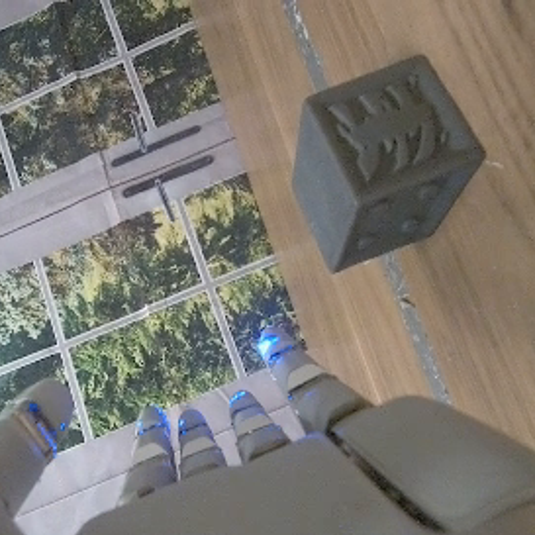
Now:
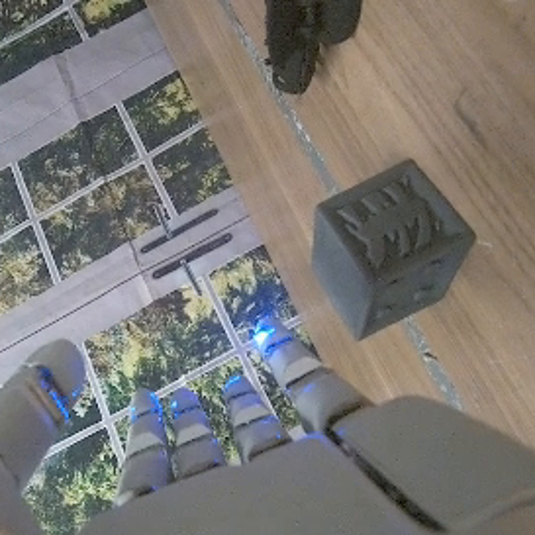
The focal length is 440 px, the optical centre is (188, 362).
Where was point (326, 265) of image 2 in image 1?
[309, 173]
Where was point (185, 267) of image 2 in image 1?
[159, 188]
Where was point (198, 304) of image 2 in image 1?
[170, 231]
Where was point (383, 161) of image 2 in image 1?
[388, 57]
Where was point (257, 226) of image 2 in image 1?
[242, 151]
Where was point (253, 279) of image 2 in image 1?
[231, 210]
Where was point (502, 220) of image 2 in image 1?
[522, 132]
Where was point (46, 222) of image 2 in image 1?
[7, 117]
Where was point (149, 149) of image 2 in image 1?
[131, 47]
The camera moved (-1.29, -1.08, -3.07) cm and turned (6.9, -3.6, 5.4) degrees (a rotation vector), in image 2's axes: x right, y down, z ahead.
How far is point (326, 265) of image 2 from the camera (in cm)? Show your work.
Match in image 1: (309, 173)
Lens distortion: small, but non-square pixels can throw off triangulation
Depth by eye ≈ 24.6 cm
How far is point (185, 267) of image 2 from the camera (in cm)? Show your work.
Match in image 1: (159, 188)
Lens distortion: small, but non-square pixels can throw off triangulation
Depth by eye ≈ 61.7 cm
